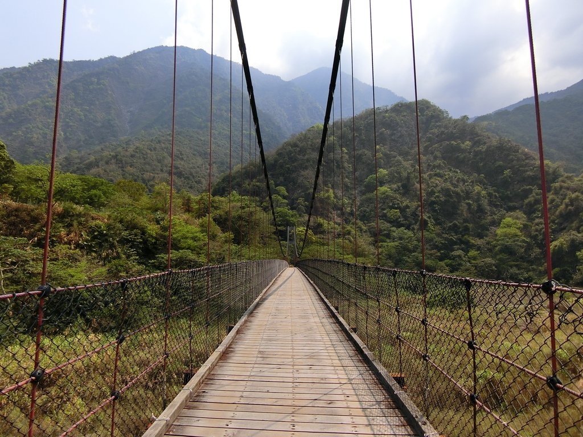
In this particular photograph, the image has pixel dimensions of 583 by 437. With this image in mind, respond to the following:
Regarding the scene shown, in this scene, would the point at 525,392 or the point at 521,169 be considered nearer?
the point at 525,392

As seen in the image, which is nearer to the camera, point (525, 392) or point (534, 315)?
point (534, 315)

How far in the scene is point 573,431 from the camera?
11.5 feet

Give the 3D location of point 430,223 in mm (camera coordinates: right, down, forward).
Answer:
(11932, 466, 28328)

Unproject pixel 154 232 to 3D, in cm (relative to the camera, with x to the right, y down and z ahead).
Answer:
(-518, 53, 1241)

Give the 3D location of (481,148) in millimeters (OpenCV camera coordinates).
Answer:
(21742, -8051, 37688)

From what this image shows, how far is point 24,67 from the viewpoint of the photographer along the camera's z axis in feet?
192

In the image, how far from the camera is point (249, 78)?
8.62m

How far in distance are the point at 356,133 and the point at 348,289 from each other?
4772cm

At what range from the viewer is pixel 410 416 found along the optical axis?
1808 mm

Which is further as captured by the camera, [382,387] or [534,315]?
[382,387]

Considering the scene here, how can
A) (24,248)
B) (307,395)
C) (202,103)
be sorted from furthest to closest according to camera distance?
(202,103) → (24,248) → (307,395)

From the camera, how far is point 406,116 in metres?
53.2

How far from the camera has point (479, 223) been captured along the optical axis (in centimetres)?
2839

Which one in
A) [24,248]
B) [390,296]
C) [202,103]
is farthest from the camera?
[202,103]

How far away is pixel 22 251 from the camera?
23.7ft

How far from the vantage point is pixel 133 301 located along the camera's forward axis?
200cm

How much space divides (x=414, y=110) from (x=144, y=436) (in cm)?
5841

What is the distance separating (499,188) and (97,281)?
35.5m

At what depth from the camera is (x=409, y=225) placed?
31031 millimetres

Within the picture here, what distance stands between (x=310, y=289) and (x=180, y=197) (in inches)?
637

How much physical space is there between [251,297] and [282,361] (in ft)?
10.9

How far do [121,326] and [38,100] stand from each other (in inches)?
2299
